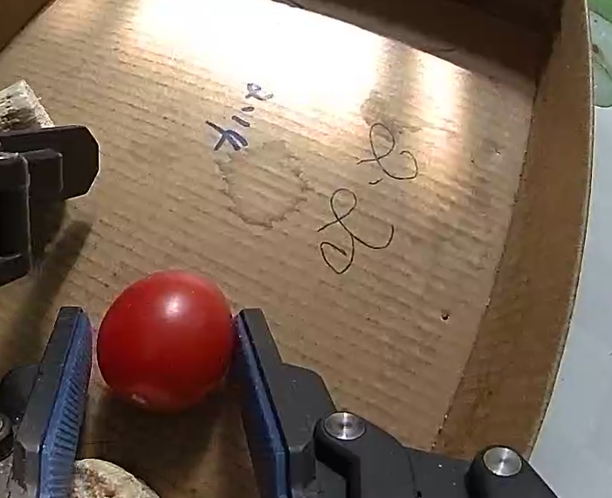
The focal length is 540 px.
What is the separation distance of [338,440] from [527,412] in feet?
0.142

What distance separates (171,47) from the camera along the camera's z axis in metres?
0.169

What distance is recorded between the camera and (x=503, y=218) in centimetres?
15.1

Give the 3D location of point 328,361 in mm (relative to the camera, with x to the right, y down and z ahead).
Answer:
(6, 27, 130)

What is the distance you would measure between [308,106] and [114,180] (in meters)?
0.063

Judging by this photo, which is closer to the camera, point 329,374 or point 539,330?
point 539,330

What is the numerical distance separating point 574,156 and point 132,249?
0.119 m

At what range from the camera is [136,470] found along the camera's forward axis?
4.57 inches

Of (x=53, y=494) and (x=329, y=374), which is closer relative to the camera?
(x=53, y=494)

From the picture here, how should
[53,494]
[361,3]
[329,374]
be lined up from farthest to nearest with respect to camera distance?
[361,3], [329,374], [53,494]

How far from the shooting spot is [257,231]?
14.3cm

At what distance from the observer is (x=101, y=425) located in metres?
0.119

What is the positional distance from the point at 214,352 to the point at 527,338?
69 mm

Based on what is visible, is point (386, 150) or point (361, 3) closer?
point (386, 150)

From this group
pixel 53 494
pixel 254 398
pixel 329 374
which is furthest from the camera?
pixel 329 374

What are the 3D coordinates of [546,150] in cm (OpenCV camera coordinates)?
(7.2, -2.5, 14.4)

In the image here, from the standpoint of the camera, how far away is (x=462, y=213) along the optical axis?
150mm

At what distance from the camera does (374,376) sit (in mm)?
130

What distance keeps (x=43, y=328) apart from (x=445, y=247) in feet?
0.362

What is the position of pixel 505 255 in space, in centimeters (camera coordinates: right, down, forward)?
(5.7, 0.3, 14.4)

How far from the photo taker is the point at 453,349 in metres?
0.134

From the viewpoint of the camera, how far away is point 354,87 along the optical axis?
0.165m

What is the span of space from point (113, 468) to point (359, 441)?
5.3 centimetres
